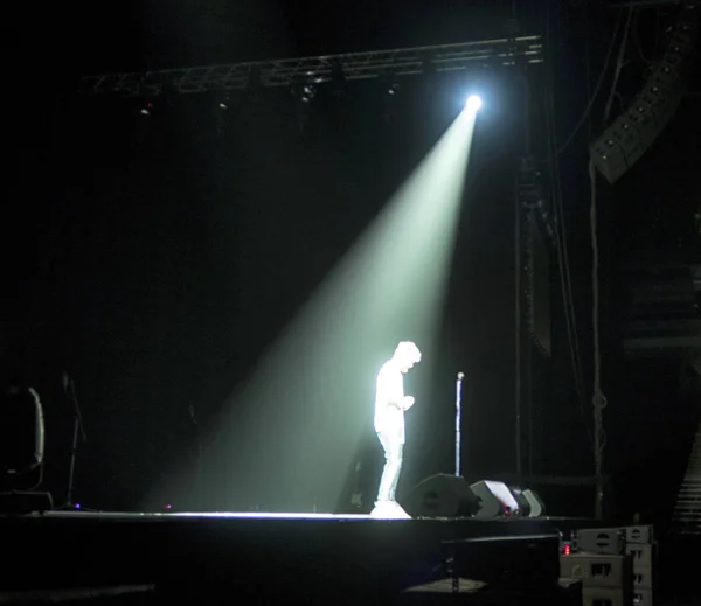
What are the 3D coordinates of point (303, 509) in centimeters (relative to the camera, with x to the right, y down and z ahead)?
(-48, 211, 886)

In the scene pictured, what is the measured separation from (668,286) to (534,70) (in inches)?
212

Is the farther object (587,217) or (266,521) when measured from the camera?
(587,217)

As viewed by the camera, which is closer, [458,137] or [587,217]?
[458,137]

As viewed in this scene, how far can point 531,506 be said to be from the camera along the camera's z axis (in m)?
8.23

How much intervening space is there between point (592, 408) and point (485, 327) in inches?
149

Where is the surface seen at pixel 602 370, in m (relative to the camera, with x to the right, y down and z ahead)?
(3.62, 0.97, 12.47)

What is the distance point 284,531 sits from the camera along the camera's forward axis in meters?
3.53

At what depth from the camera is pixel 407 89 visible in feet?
28.4

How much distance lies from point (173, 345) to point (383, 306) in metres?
2.28

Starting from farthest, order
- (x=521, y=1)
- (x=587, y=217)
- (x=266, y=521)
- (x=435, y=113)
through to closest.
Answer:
(x=587, y=217)
(x=435, y=113)
(x=521, y=1)
(x=266, y=521)

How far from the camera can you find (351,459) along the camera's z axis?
30.1ft

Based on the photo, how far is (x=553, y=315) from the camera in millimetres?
12797

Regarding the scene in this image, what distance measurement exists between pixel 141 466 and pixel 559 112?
6933 millimetres

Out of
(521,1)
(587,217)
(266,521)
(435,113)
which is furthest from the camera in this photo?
(587,217)

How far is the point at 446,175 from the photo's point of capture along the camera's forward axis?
9.83 m

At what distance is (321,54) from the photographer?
8.30 meters

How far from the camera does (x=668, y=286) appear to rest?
1303 centimetres

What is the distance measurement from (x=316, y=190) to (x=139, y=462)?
135 inches

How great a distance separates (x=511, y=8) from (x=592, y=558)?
485cm

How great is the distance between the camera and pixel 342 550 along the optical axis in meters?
3.88

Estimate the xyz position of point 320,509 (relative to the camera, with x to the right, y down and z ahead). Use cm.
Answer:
(-31, 213, 895)

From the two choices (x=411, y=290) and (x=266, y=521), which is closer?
(x=266, y=521)
